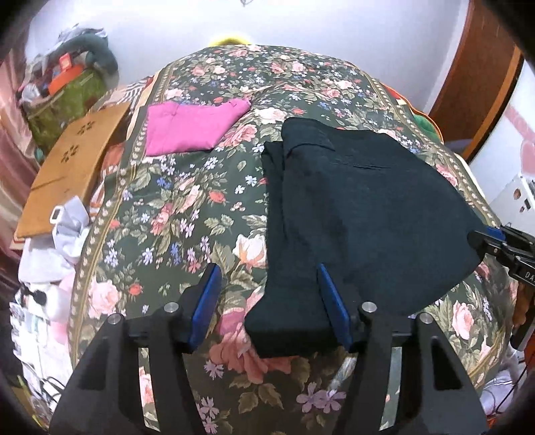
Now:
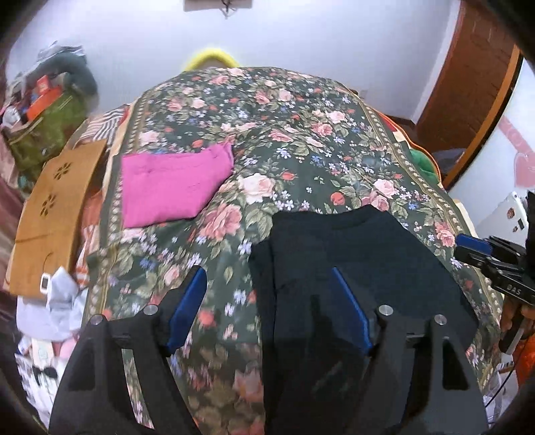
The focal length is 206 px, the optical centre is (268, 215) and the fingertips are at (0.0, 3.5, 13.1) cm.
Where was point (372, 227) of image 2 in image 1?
[372, 141]
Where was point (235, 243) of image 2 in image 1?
[249, 146]
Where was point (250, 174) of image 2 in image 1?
[265, 107]
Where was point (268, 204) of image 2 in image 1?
[280, 125]
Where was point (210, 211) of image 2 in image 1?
[228, 132]
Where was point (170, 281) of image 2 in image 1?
[184, 187]
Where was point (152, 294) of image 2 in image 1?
[165, 205]
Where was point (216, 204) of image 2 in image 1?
[235, 127]
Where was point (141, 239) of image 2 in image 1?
[162, 160]
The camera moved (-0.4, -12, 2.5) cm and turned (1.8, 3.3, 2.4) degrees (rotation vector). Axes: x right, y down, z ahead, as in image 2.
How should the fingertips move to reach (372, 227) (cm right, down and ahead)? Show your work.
Same point in image 1: (372, 141)
Lens distortion: too large to triangulate
Depth ≈ 24.5 cm
Right of the camera ≈ 13.7 cm
Down from the camera ≈ 1.5 cm
From the fingertips = (right, down, depth) − fingertips = (13.7, 1.5, 24.5) − (0.0, 3.5, 13.1) = (13.7, -2.0, 11.4) cm
Would closing now pinch that exact spot? no
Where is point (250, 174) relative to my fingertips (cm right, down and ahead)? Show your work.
Same point in image 1: (265, 107)
Lens distortion: too large to triangulate
Depth ≈ 31.8 cm
Right of the camera ≈ -2.9 cm
Down from the camera ≈ -6.5 cm
From the fingertips = (right, down, depth) − fingertips = (-2.9, -6.5, 31.8) − (0.0, 3.5, 13.1) = (-2.9, -10.0, 18.7) cm
Would closing now pinch that exact spot? no
